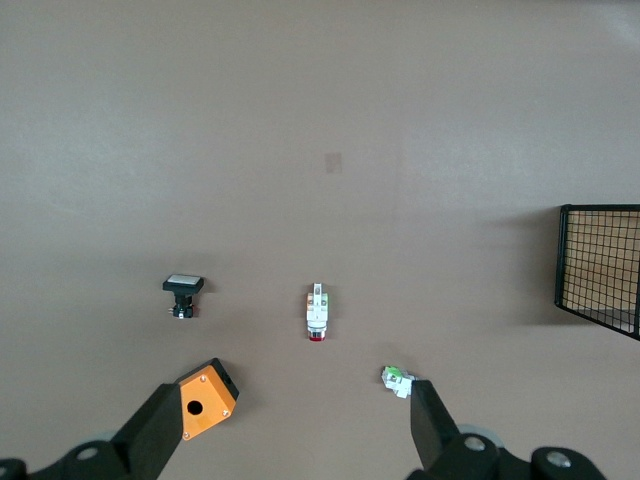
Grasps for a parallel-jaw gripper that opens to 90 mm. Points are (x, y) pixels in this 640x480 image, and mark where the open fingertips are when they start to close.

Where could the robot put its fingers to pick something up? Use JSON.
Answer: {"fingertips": [[301, 310], [333, 310]]}

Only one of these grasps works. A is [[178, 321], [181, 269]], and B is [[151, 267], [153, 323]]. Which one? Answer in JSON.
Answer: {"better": "A", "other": "misses"}

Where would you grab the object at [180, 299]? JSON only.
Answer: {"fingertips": [[182, 270], [186, 321]]}

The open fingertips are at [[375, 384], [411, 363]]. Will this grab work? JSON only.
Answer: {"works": true}

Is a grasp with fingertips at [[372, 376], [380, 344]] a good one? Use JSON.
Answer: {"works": false, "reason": "misses"}

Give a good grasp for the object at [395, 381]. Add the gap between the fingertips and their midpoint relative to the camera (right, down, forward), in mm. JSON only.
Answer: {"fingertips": [[386, 390], [399, 362]], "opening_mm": 49, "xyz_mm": [108, 205, 600]}

